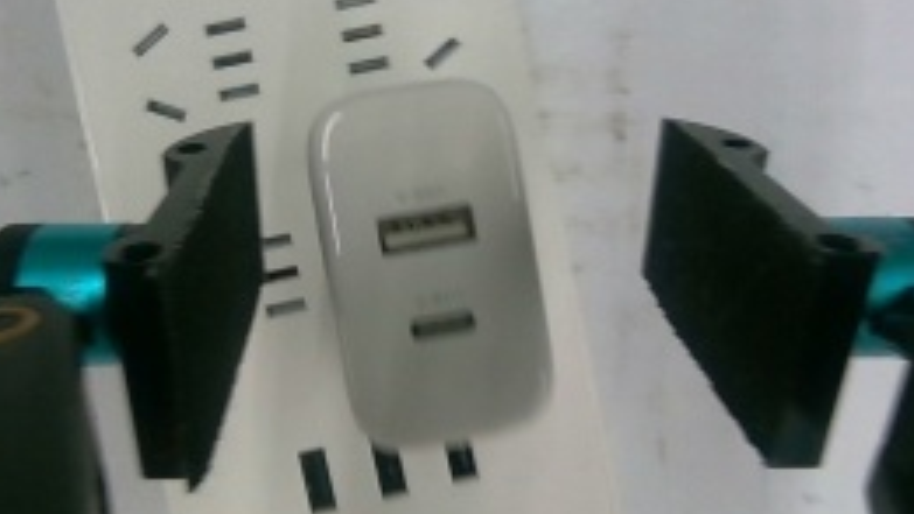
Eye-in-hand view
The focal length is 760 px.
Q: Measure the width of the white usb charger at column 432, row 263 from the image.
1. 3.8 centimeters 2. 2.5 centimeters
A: 1.
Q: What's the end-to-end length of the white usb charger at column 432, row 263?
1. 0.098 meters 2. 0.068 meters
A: 2.
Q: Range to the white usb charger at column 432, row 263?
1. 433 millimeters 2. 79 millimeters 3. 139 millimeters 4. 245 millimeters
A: 3.
